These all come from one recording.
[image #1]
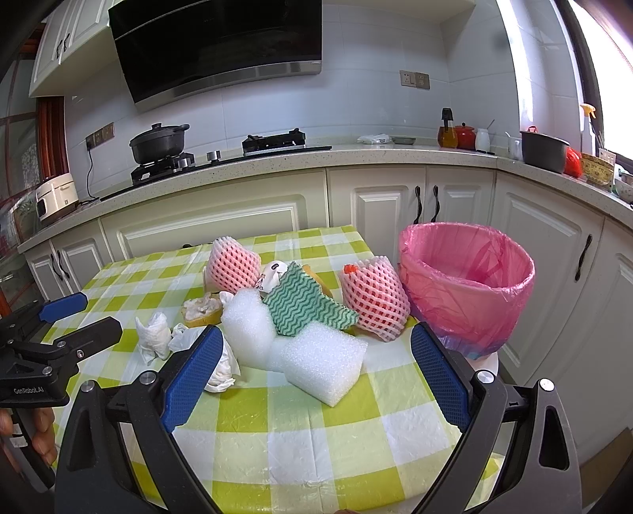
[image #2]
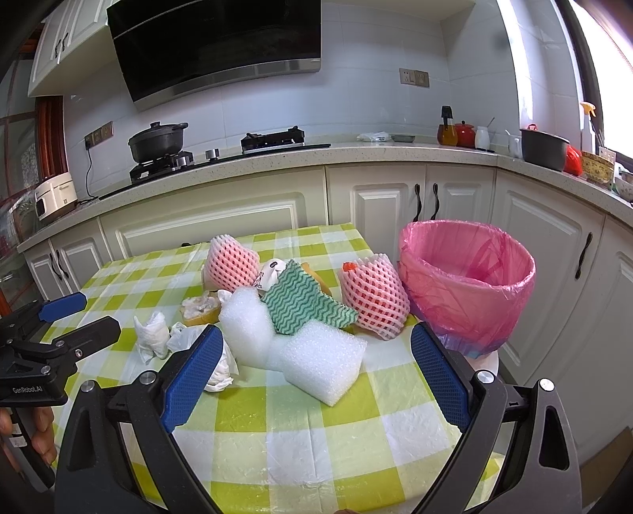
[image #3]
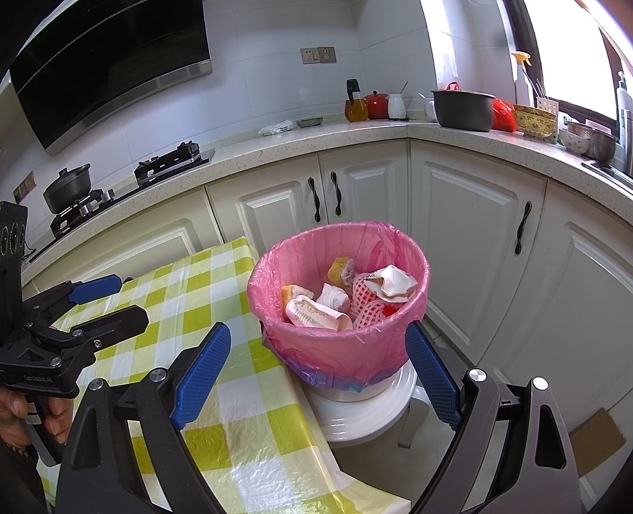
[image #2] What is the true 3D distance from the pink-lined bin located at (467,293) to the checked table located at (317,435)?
about 22.8 cm

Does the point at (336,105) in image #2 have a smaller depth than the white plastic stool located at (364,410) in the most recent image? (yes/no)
no

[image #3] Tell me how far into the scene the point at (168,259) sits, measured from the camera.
about 57.4 cm

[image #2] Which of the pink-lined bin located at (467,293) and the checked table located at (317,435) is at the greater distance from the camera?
the pink-lined bin

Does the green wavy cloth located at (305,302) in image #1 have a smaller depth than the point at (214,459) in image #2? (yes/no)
no

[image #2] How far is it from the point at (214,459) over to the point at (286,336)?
about 17.9 cm

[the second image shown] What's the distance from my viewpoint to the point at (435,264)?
about 46.6 cm

